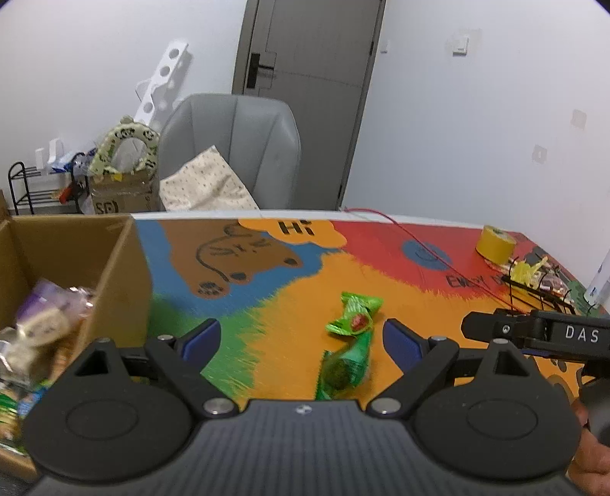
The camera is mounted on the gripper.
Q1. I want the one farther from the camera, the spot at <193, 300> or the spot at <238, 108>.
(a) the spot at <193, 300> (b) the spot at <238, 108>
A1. b

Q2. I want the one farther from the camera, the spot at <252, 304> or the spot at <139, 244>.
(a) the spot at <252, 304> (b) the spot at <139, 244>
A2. a

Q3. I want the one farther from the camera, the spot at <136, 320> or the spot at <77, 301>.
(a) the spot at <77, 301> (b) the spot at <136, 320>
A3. b

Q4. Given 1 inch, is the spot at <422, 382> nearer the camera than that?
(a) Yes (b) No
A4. b

